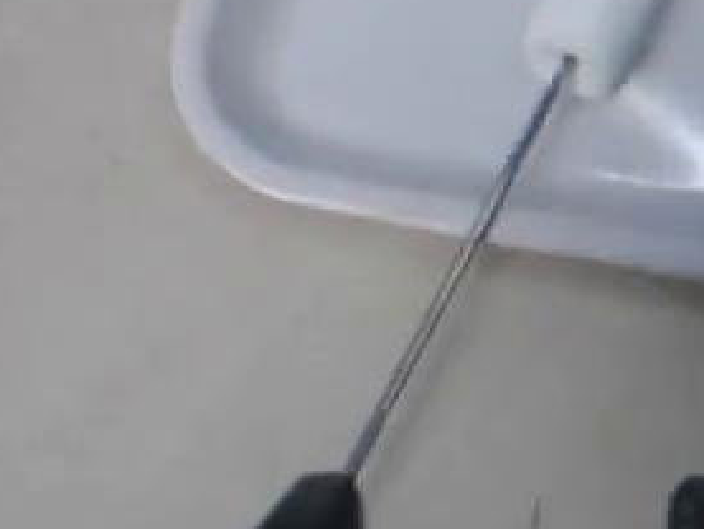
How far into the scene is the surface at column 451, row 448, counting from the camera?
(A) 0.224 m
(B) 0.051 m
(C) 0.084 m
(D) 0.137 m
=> (A)
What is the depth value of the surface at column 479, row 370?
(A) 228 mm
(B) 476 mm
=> (A)
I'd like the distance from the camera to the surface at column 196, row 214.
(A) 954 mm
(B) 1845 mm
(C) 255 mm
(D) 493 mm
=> (C)
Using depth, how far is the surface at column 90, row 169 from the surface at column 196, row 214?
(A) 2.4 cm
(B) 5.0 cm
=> (A)
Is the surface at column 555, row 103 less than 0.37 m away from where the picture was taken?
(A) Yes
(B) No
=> (A)
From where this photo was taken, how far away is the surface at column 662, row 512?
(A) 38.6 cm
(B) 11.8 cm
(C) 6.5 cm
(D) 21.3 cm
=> (D)
